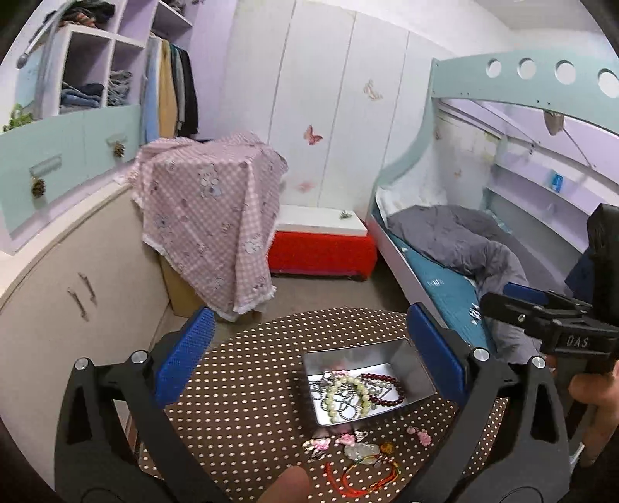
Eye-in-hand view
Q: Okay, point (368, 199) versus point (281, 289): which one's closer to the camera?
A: point (281, 289)
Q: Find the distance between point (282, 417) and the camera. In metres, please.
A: 0.23
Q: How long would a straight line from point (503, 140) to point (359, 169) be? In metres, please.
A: 1.43
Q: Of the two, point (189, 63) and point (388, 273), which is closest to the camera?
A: point (189, 63)
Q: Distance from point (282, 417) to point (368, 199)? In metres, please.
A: 1.61
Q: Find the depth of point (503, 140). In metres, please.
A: 1.46
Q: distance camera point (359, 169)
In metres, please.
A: 1.57
